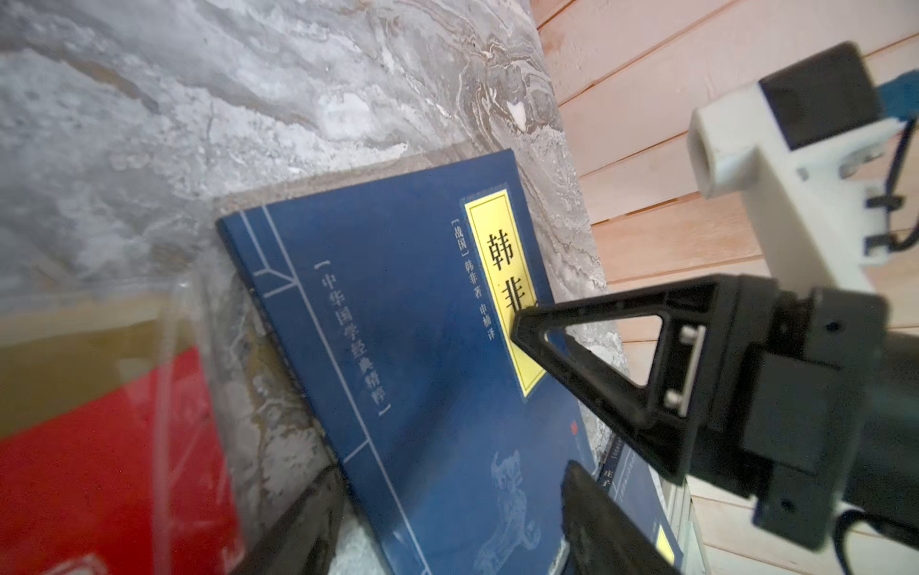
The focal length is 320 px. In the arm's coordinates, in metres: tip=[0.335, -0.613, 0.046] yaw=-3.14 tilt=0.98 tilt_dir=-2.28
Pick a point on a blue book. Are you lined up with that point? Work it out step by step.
Blue book: pixel (423, 323)
Where the gripper would land if lowered straight down: (407, 468)
Error right in the image ~ 0.003 m
Error up in the image ~ 0.045 m
Image right, in the arm's axes = (cos(yaw), sin(yaw)) = (cos(-3.14), sin(-3.14)) = (-1.000, -0.002)
Image up, in the arm's axes = (-sin(yaw), cos(yaw)) = (0.002, -1.000)
Move = error right * image right + error up * image up = 0.003 * (-1.000, -0.002) + 0.045 * (0.002, -1.000) = (-0.003, -0.045) m
Goal = tip + move = (0.335, -0.613) + (-0.003, -0.045) = (0.332, -0.658) m
Length of the move = sqrt((-0.003)**2 + (-0.045)**2) = 0.045 m
Lined up (within 0.02 m)? 0.045 >= 0.02, so no
